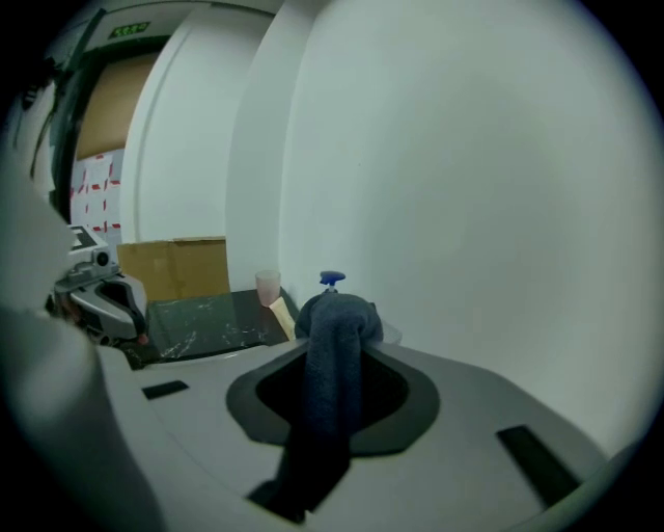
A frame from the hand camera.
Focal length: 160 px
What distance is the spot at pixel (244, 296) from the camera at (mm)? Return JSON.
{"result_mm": 500}

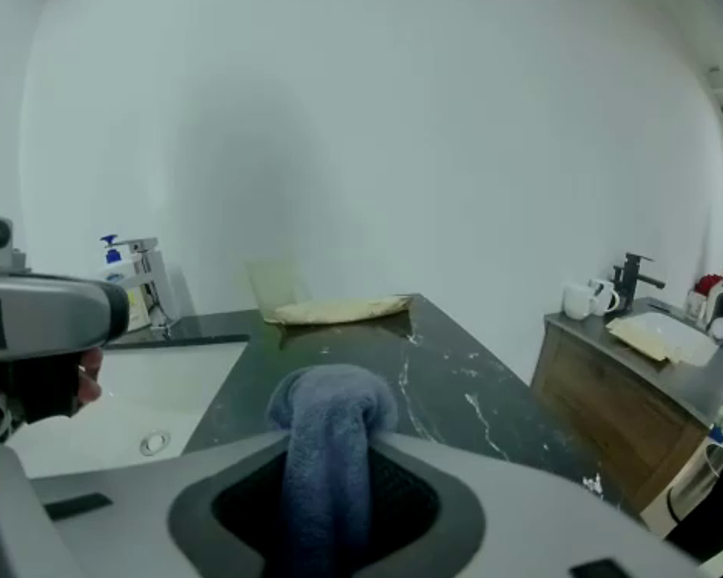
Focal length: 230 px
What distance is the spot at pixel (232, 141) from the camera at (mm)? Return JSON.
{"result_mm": 362}

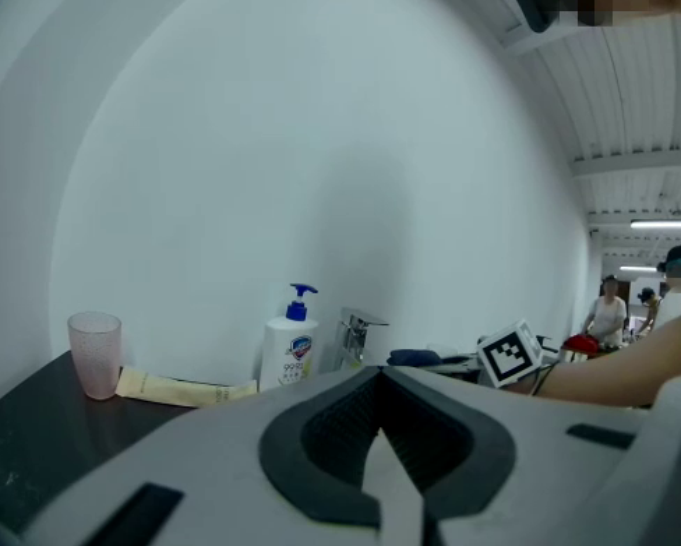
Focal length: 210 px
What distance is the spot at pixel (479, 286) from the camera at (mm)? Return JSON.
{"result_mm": 631}

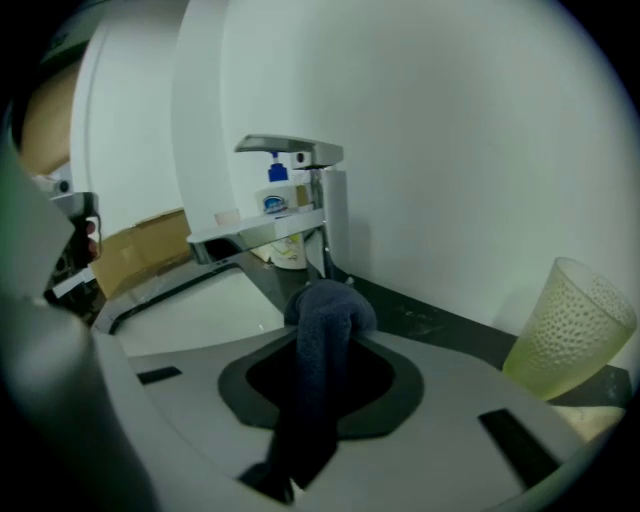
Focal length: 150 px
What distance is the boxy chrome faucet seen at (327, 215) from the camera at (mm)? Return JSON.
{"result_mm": 142}

